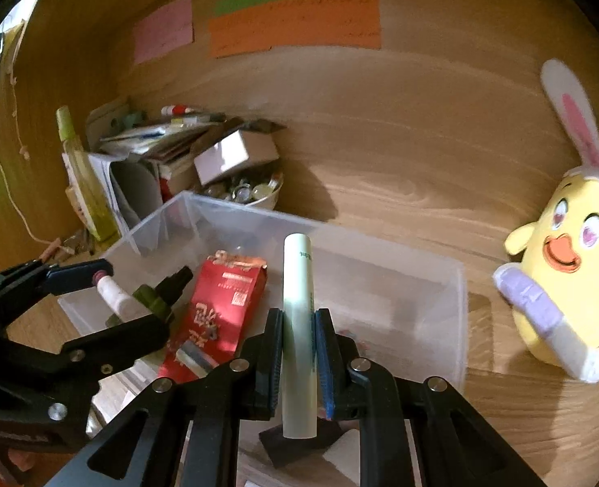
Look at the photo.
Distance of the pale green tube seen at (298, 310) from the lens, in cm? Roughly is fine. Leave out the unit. 12
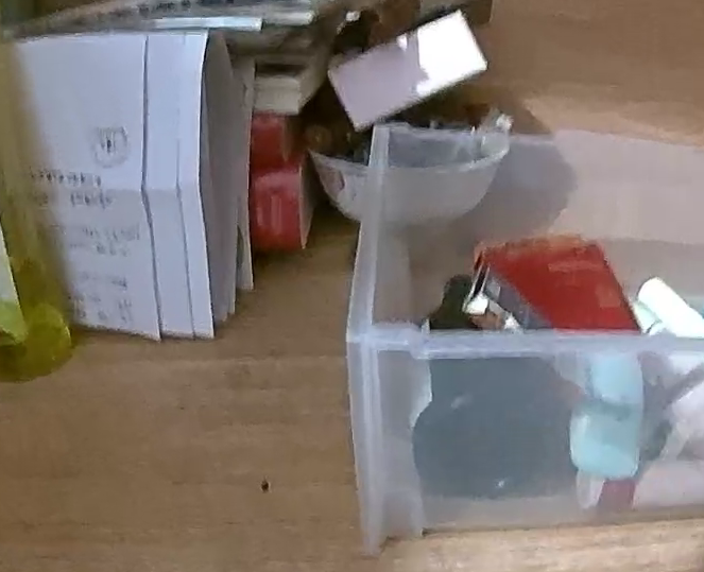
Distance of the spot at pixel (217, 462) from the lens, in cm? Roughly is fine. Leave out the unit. 22
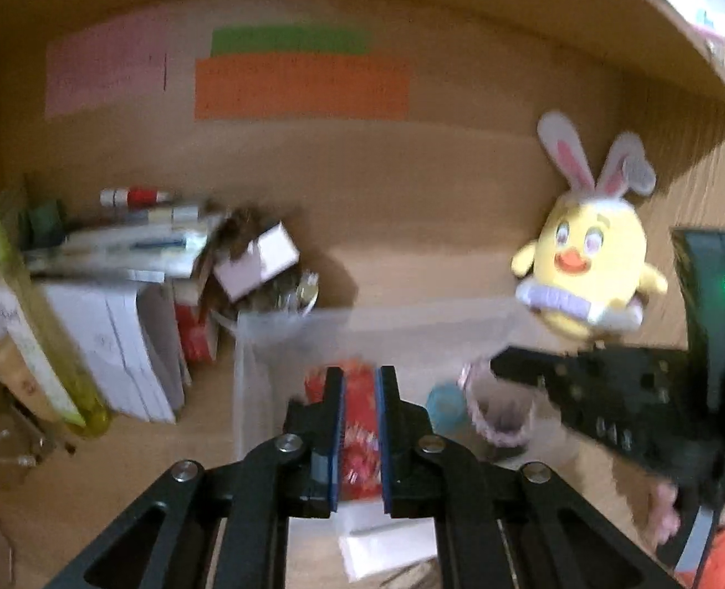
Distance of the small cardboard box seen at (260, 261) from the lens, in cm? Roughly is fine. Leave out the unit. 28
